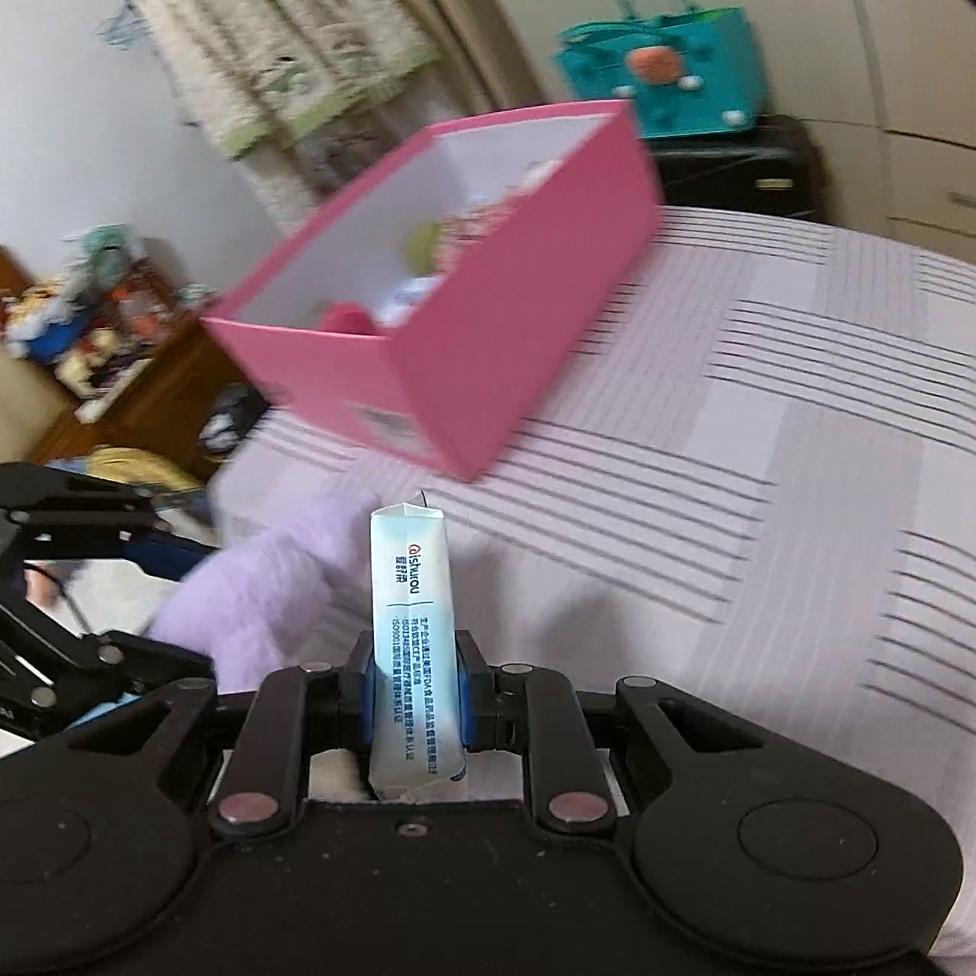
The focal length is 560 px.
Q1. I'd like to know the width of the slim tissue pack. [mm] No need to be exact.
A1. 20 mm

